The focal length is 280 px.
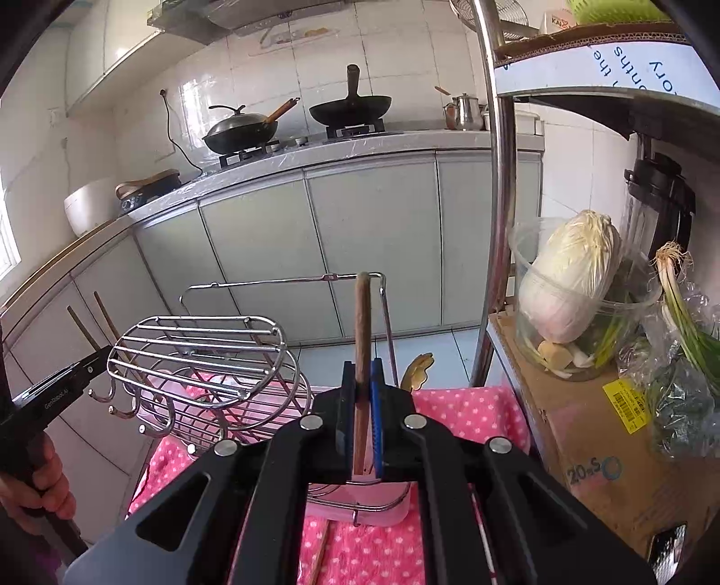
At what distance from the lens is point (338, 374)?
1.040 meters

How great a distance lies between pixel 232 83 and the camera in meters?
0.970

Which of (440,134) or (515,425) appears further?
(440,134)

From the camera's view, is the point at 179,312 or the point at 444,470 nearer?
the point at 444,470

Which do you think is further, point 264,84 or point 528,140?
point 264,84

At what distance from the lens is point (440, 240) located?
87.4 centimetres

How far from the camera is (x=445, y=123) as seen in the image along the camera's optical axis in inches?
43.45

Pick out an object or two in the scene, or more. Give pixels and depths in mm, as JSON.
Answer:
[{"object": "single stick", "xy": [362, 333], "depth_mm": 109}]

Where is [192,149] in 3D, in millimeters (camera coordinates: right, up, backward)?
(-916, 802, -1147)

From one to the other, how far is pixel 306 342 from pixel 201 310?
1.577 feet

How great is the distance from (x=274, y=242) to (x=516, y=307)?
762 millimetres

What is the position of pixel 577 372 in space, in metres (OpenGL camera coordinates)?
(0.292, -0.102, -0.280)

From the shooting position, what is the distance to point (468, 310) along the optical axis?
1.041 m

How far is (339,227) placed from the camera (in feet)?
2.803

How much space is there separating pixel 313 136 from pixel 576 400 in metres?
1.379

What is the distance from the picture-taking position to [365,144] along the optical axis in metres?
0.700

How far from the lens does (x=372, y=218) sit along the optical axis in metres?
0.837

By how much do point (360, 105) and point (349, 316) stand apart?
77.5 centimetres
